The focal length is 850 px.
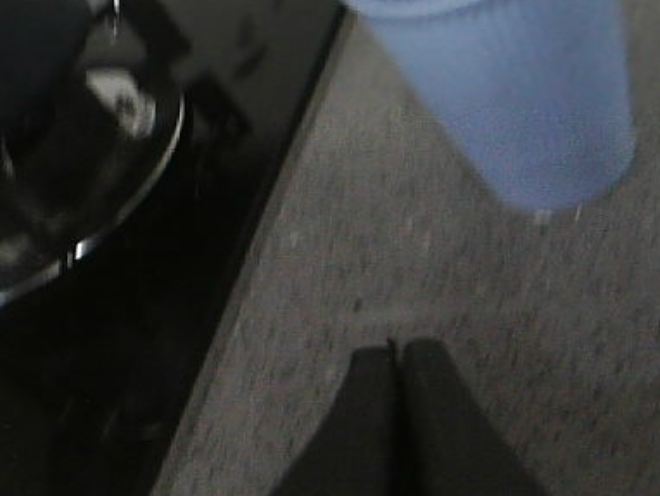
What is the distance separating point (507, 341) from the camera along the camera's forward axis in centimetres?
27.6

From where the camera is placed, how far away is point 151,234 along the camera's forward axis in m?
0.381

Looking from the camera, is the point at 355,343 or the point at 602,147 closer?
the point at 602,147

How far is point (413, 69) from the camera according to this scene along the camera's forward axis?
0.247 meters

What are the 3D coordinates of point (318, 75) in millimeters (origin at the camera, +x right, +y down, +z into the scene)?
(-6, -85, 413)

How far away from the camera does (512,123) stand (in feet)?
0.828

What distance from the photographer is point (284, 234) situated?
0.351m

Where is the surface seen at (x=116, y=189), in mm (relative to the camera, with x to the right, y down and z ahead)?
(-95, -27, 389)

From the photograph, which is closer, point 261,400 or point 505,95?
point 505,95

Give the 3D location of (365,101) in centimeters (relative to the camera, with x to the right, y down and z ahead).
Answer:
(1.6, -6.7, 38.7)

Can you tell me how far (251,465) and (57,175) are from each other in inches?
6.38

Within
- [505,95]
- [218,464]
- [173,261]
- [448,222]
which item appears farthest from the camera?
[173,261]

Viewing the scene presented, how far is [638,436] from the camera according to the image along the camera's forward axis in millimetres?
240

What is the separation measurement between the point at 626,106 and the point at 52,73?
0.225 m

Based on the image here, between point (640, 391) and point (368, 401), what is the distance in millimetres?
175

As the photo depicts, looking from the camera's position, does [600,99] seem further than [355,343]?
No

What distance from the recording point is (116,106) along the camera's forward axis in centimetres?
40.1

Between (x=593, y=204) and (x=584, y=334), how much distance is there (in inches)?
2.05

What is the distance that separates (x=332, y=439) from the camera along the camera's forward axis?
89 millimetres

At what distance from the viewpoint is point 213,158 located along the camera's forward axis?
15.68 inches

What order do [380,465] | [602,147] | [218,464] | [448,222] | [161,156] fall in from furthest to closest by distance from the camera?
[161,156] → [448,222] → [218,464] → [602,147] → [380,465]

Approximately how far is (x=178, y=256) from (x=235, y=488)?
112mm

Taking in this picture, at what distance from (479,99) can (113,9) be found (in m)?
0.223
